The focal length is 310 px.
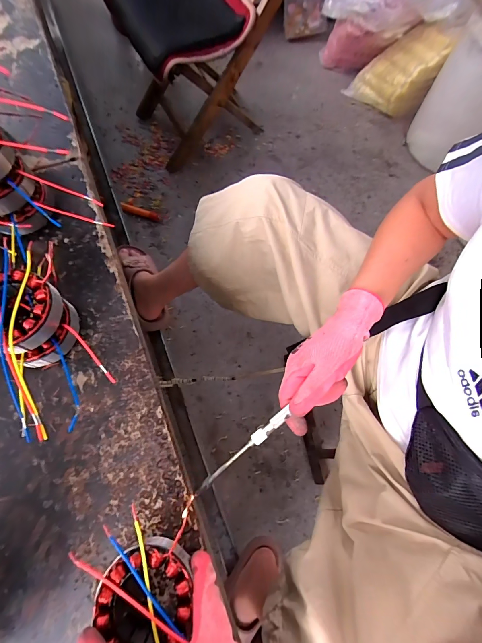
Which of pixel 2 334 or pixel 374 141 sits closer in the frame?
pixel 2 334

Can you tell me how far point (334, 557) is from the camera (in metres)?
0.375

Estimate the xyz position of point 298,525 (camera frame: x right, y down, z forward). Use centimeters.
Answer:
(15.0, 53.2, 80.3)

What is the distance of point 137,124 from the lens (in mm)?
1188

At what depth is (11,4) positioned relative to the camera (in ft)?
1.935

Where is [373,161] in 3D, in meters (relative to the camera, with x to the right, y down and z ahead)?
(0.512, -0.618, 1.185)

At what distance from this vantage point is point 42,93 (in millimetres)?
521

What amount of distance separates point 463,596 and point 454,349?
23.7 cm

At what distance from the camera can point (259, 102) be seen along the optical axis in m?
1.203

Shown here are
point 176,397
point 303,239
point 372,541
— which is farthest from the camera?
point 176,397

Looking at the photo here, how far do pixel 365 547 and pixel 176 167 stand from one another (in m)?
1.181

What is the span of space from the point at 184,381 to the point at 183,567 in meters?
0.433

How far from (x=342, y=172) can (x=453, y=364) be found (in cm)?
107.6

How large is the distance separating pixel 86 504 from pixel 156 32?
1.205 meters

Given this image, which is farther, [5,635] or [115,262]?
[115,262]

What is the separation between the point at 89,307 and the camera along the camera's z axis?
0.395 m

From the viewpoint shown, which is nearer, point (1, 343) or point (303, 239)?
point (1, 343)

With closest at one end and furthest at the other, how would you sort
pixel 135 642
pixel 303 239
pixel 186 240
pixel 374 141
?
pixel 135 642 < pixel 303 239 < pixel 186 240 < pixel 374 141

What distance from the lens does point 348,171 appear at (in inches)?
45.58

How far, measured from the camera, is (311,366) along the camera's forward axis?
0.316m

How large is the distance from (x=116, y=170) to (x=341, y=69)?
99.8cm

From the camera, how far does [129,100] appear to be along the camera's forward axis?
1.190 meters

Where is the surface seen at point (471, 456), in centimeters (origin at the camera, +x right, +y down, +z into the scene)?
(23.4, 13.6, 31.2)
